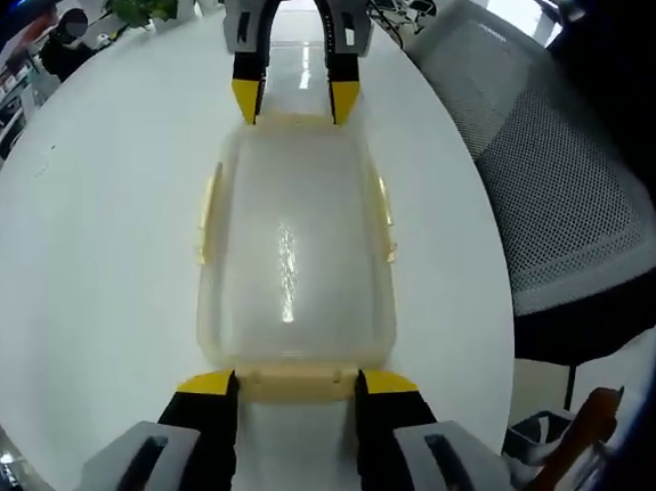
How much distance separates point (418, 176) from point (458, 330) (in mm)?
121

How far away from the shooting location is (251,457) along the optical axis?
9.6 cm

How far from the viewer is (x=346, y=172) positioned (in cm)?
17.3

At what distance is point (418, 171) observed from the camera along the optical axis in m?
0.183

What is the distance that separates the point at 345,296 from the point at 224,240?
8.3 centimetres

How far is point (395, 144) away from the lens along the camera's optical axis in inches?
7.57

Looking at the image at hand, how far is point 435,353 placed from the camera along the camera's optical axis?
0.428ft

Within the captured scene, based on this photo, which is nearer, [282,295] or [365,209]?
[282,295]

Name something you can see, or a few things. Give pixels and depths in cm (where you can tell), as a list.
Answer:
- round white table (87, 245)
- grey mesh chair (553, 177)
- end latch (296, 382): 9.9 cm
- clear plastic container (292, 251)

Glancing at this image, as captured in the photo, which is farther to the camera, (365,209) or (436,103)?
(436,103)

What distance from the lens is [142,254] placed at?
5.32 inches

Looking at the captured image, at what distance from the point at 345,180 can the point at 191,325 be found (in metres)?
0.141

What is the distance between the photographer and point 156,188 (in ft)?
0.512

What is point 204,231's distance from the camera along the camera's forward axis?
137mm

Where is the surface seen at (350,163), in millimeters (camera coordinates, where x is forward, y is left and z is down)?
(177, -18, -62)

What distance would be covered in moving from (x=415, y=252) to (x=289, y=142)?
0.126 m

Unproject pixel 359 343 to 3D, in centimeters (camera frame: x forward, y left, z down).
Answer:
(12.9, -1.9, 5.5)

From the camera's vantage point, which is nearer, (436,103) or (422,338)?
(422,338)
